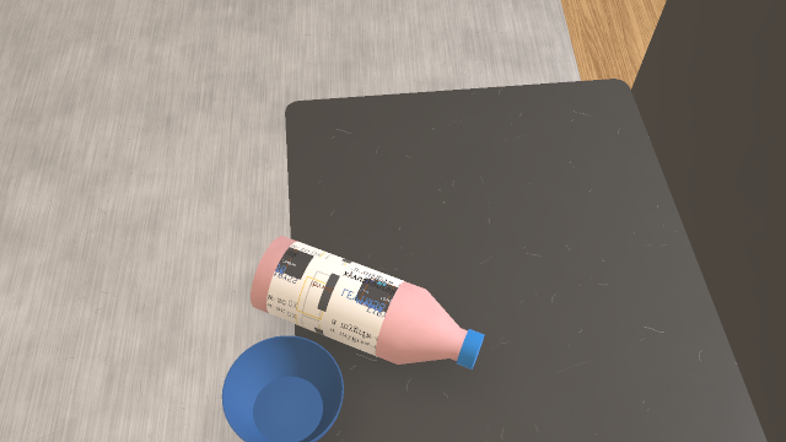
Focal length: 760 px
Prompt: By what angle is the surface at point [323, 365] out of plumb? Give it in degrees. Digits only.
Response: 21

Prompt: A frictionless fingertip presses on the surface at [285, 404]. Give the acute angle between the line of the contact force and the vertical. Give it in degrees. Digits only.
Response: 0

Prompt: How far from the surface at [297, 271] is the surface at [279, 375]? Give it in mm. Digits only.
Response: 88

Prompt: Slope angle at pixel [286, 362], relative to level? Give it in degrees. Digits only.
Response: 60

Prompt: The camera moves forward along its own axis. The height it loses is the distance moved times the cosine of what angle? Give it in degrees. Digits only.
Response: 34

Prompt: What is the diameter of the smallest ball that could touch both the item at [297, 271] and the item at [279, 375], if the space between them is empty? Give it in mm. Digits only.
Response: 16

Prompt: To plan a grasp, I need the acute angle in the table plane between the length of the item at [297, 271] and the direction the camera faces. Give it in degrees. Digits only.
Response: 69

